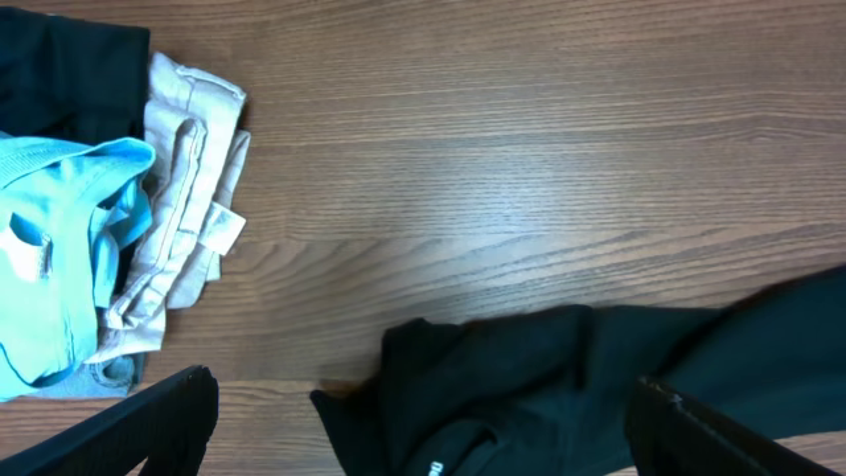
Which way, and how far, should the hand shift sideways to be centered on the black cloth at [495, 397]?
right: 6.1 centimetres
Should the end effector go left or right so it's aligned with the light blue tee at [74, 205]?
left
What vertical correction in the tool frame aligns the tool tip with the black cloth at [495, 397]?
down: 21.4 centimetres
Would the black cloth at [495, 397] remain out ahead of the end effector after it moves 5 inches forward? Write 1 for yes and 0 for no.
1
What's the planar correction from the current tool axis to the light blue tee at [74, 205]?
left: 20.8 centimetres; down: 2.1 centimetres
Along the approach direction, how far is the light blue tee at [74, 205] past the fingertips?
16.4 centimetres
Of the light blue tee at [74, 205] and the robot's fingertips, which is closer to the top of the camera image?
the light blue tee at [74, 205]
